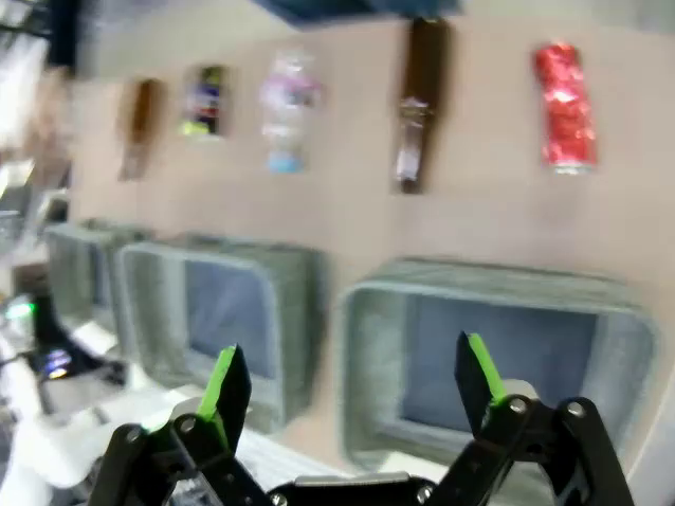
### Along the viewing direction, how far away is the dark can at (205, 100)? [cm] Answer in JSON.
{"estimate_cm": 50.3}

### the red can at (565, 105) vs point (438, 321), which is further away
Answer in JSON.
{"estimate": "point (438, 321)"}

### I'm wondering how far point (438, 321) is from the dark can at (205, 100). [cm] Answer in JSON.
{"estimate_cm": 43.1}

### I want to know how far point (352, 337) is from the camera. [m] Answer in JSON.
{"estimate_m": 0.372}

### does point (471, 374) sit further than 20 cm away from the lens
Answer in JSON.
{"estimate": false}

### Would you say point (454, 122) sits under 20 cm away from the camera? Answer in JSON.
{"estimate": false}

